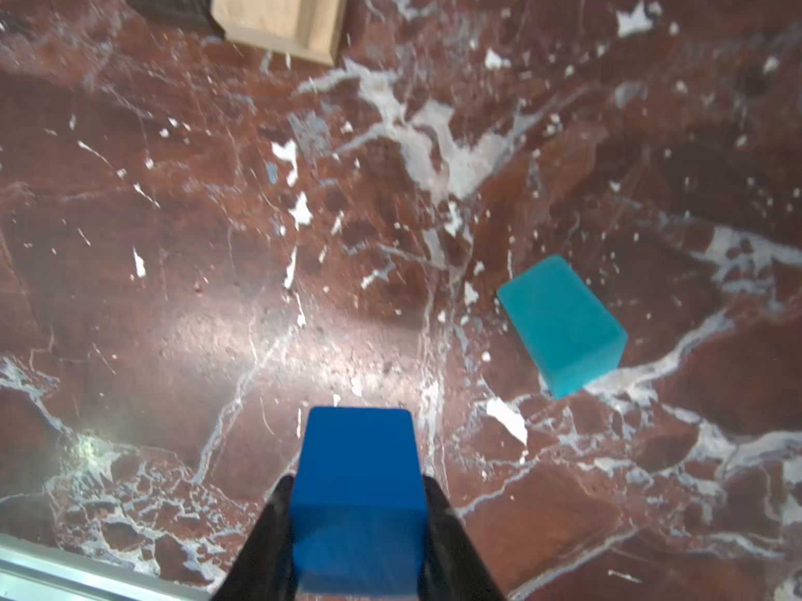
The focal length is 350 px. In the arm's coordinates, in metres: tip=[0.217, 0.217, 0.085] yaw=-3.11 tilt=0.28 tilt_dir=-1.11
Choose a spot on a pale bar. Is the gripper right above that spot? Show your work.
Pale bar: at (280, 17)
Going straight down, the gripper lands at: (349, 492)
Offset right in the image: about -0.027 m
Offset up in the image: about 0.126 m
Image right, in the arm's axes = (cos(yaw), sin(yaw)) = (cos(-3.11), sin(-3.11)) = (-1.000, -0.032)
Image up, in the arm's axes = (-sin(yaw), cos(yaw)) = (0.032, -1.000)
Move = offset right * image right + offset up * image up = -0.027 * (-1.000, -0.032) + 0.126 * (0.032, -1.000) = (0.031, -0.125) m
Goal = tip + move = (0.217, 0.217) + (0.031, -0.125) = (0.248, 0.092) m
Length of the move = sqrt(0.031^2 + (-0.125)^2) = 0.129 m
Lined up (within 0.02 m)? 0.129 >= 0.02, so no
